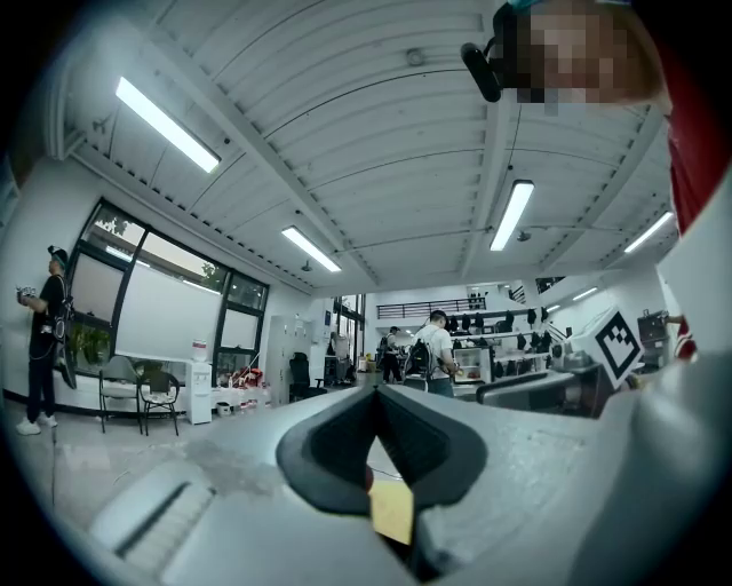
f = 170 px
Need depth of point [506, 315] from the camera. Measure in m.
2.30
Measure how much further back point [307, 221] is relative to point [431, 185]. Measure in m.
0.55
For this image, determine the depth of point [356, 292]. Measure in m.
3.84
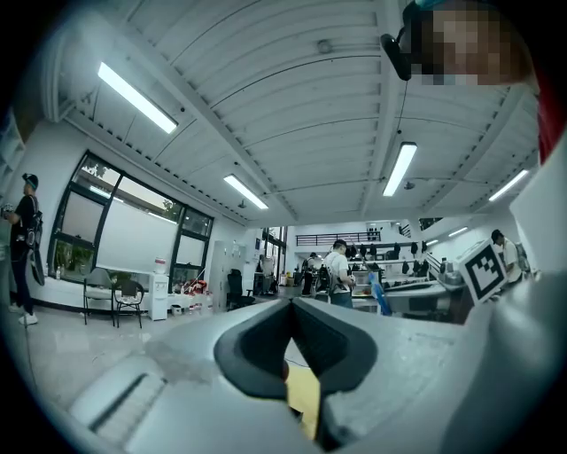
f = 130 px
Need depth of point [172, 176] from the camera. Measure in m.
2.15
Measure how much further back point [170, 168] is relative to point [314, 119]. Measure in m.
0.75
For this image, determine the depth of point [379, 230]. Measure in m.
4.33
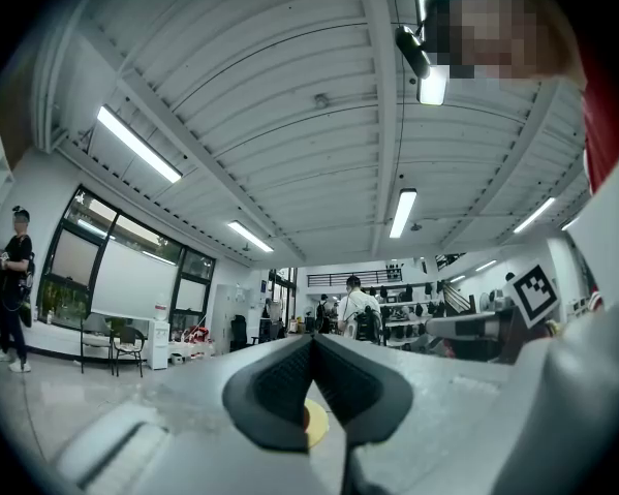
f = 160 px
Need depth of point [290, 298] from the camera. Measure in m.
5.48
For this image, determine the depth of point [210, 194]. Measure in m.
2.04
